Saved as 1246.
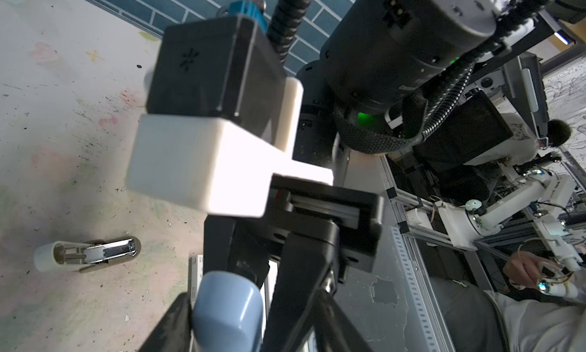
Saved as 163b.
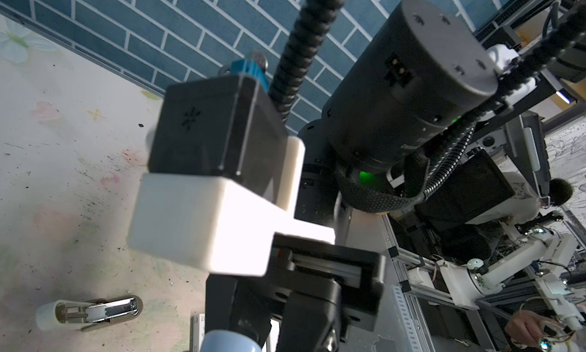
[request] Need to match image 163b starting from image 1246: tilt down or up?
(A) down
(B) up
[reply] (B)
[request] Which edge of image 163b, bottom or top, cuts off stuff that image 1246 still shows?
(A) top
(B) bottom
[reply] (B)
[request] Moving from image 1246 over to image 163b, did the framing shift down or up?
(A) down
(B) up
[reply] (B)
